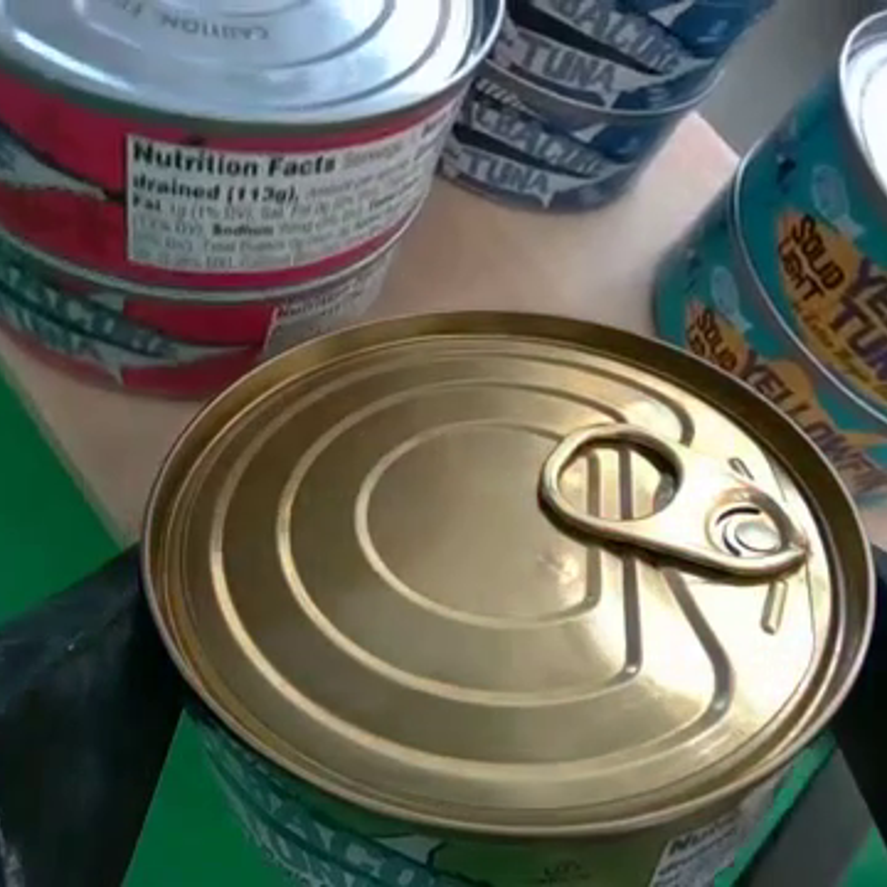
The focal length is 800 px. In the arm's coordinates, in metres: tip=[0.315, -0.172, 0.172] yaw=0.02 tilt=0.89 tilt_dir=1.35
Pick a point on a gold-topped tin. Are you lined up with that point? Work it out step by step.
Gold-topped tin: at (511, 555)
Spot straight below the gripper: (515, 580)
Offset right in the picture ≈ -0.008 m
Offset up in the picture ≈ -0.004 m
Picture right, in the arm's axes = (cos(yaw), sin(yaw)) = (cos(0.02), sin(0.02)) = (1.000, 0.020)
Picture up, in the arm's axes = (-sin(yaw), cos(yaw)) = (-0.020, 1.000)
Move = offset right * picture right + offset up * picture up = -0.008 * (1.000, 0.020) + (-0.004) * (-0.020, 1.000) = (-0.008, -0.004) m
Goal = tip + move = (0.315, -0.172) + (-0.008, -0.004) = (0.307, -0.176) m
Distance to move = sqrt((-0.008)^2 + (-0.004)^2) = 0.009 m
Lined up (within 0.02 m)? 0.009 < 0.02, so yes
